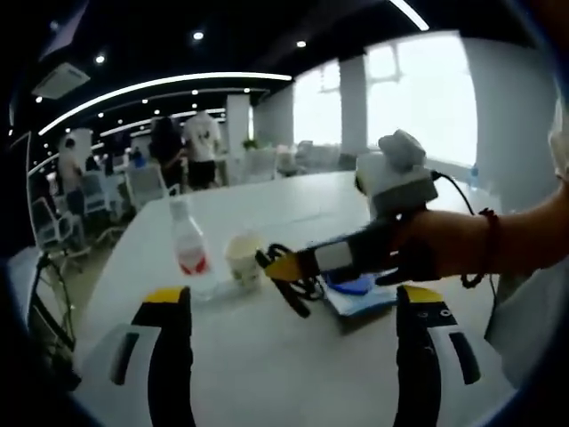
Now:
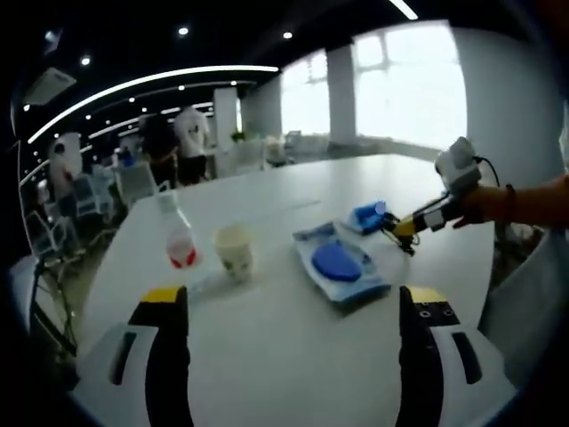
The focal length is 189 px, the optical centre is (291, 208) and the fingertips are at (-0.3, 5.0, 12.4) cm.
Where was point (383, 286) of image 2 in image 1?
[393, 302]
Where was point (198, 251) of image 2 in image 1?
[208, 259]
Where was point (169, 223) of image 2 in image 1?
[180, 229]
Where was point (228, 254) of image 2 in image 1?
[239, 264]
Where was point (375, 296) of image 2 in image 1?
[385, 311]
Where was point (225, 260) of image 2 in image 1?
[235, 269]
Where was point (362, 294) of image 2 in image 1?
[371, 308]
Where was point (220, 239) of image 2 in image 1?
[231, 249]
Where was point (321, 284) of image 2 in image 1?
[330, 297]
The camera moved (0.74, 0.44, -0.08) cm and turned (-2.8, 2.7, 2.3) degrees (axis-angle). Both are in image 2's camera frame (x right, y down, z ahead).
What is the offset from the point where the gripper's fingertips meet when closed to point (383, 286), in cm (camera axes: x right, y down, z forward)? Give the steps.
Same point in image 1: (393, 302)
Lens distortion: too large to triangulate
Depth ~ 24.7 cm
Right of the camera ~ 14.0 cm
Down from the camera ~ 12.0 cm
Offset = (right, down, depth) - fingertips = (14.0, 12.0, 24.7) - (-0.3, 5.0, 12.4) = (14.3, 7.0, 12.3) cm
Between the fingers? no
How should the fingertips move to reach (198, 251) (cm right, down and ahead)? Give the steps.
Same point in image 1: (208, 259)
Lens distortion: small
Without the rotation = (208, 259) rotated by (2.8, -2.7, -2.3) degrees = (200, 254)
Parallax in y = 254 - 251 = 3 px, too small to triangulate
Depth ~ 25.9 cm
Right of the camera ~ -14.3 cm
Down from the camera ~ 6.5 cm
Offset = (right, down, depth) - fingertips = (-14.3, 6.5, 25.9) - (-0.3, 5.0, 12.4) = (-14.0, 1.5, 13.5) cm
Between the fingers? no
